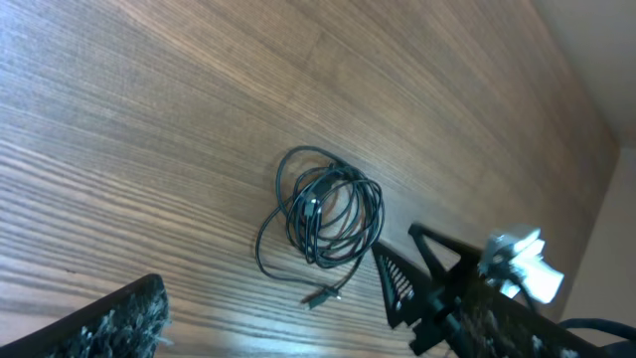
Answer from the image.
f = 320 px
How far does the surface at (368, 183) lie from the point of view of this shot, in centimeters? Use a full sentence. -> Seen from the camera, the surface at (368, 183) lies at a depth of 41.6 centimeters.
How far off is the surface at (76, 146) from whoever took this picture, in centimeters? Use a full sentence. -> From the lens, the surface at (76, 146) is about 25.3 centimeters away.
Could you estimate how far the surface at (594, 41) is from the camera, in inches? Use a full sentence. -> The distance between the lens and the surface at (594, 41) is 23.2 inches.
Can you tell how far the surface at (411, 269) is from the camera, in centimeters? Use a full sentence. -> The depth of the surface at (411, 269) is 28.5 centimeters.
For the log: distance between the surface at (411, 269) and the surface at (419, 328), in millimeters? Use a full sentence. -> Going straight from the surface at (411, 269) to the surface at (419, 328) covers 51 millimeters.
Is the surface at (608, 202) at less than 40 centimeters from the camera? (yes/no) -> No
